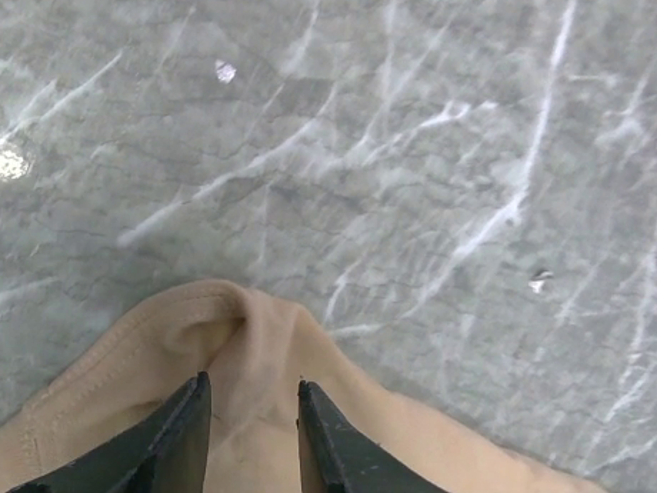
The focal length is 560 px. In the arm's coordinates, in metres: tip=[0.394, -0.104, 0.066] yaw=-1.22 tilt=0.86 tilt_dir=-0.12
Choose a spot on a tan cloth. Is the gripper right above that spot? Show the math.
Tan cloth: pixel (256, 342)
Spot straight below the gripper: (200, 362)
Gap right in the image ~ 0.015 m
Gap up in the image ~ 0.007 m
Image right, in the arm's axes = (cos(yaw), sin(yaw)) = (cos(-1.22), sin(-1.22)) = (0.344, -0.939)
Image up, in the arm's axes = (-sin(yaw), cos(yaw)) = (0.939, 0.344)
Move = gap right * image right + gap up * image up = 0.015 * (0.344, -0.939) + 0.007 * (0.939, 0.344) = (0.012, -0.012) m
Goal = tip + move = (0.394, -0.104) + (0.012, -0.012) = (0.406, -0.116) m
Distance to move = sqrt(0.012**2 + (-0.012)**2) = 0.017 m
Lined up (within 0.02 m)? 0.017 < 0.02, so yes
